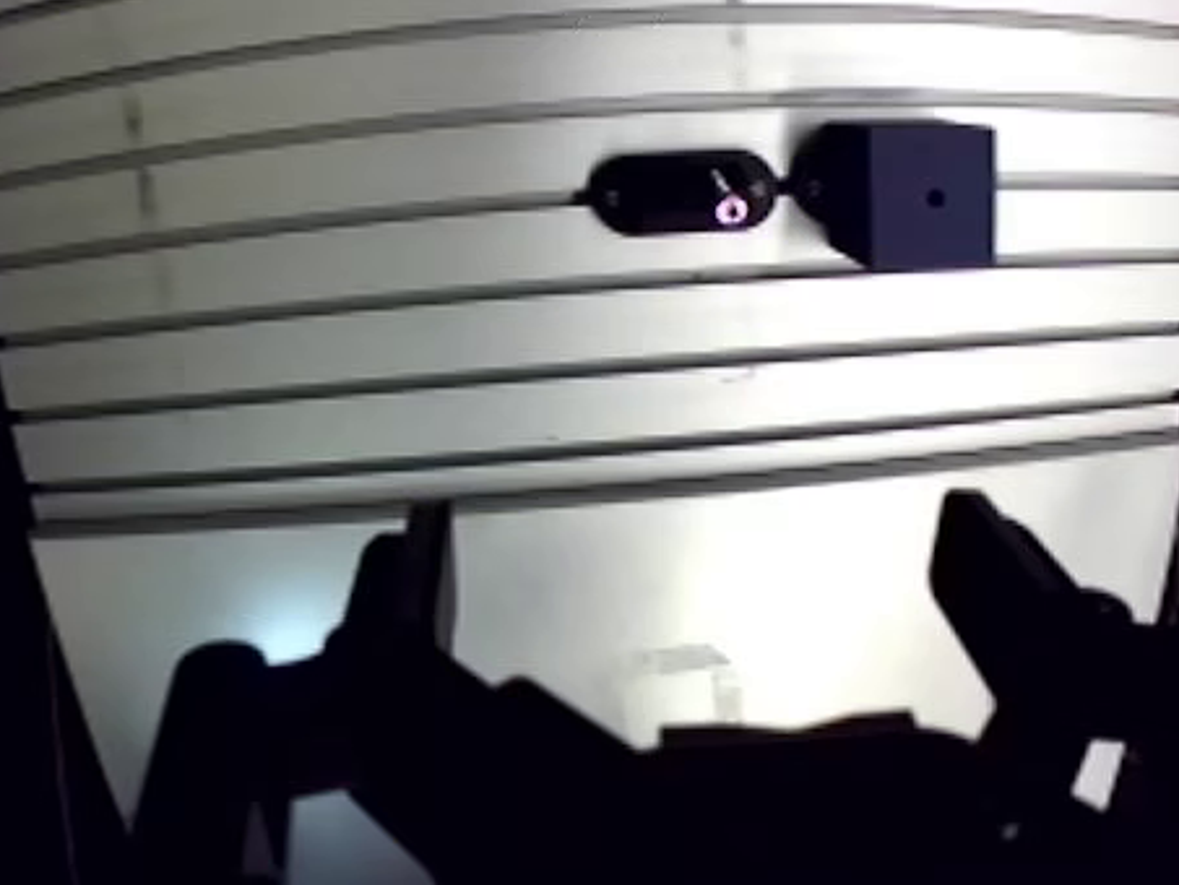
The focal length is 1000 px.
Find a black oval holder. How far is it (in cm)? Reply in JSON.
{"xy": [659, 188], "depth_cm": 53.1}
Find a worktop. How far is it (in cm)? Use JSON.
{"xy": [467, 378], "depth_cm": 58.6}
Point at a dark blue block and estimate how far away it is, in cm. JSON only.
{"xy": [891, 222], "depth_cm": 48.5}
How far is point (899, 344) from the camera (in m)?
0.58
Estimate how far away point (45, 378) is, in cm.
57.9
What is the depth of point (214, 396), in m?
0.59
